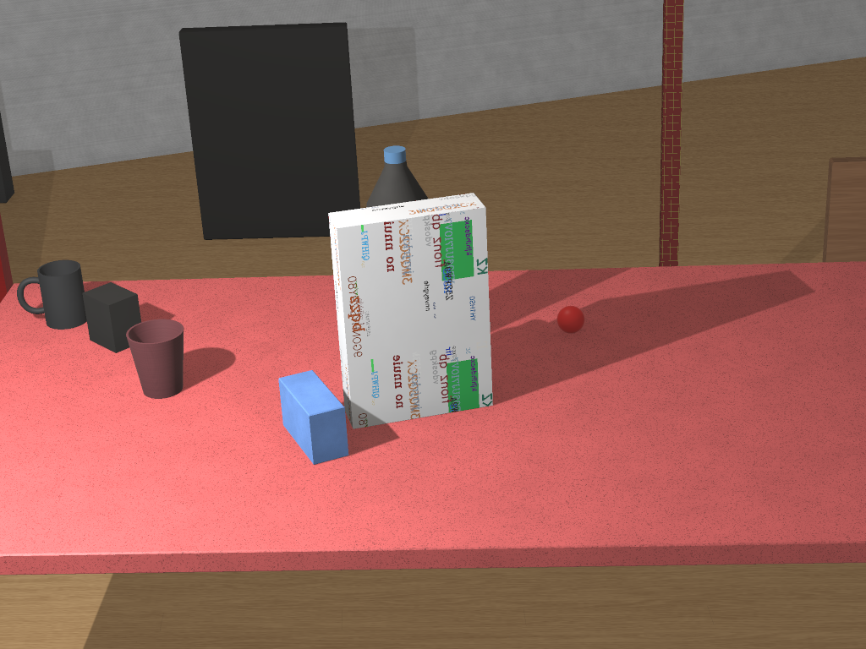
Query: Length of the straight line joining the cup at pixel [158, 357] and the ball at pixel [570, 319]? Answer in m.
Result: 0.60 metres.
Query: How far is the cup at pixel [158, 357] from where the picture was taken? Answer in m.
Result: 2.12 metres.
Query: How far back from the lens is the block at pixel [111, 315]? Answer in m.
Result: 2.27 metres.
